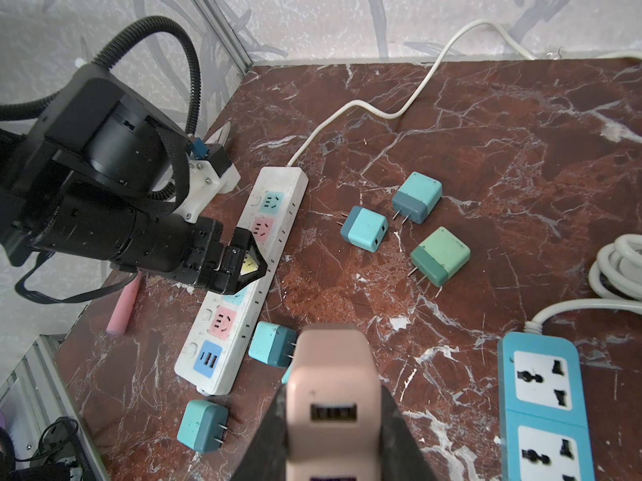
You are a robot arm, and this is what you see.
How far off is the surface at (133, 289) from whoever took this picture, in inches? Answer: About 19 in
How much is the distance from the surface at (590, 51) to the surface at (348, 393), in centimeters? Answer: About 49 cm
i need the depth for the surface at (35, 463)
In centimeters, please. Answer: About 40 cm
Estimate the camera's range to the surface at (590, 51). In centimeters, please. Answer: About 33 cm
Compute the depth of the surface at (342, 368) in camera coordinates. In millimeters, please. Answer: About 75 mm
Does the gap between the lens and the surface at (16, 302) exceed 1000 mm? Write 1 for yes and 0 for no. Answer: 0
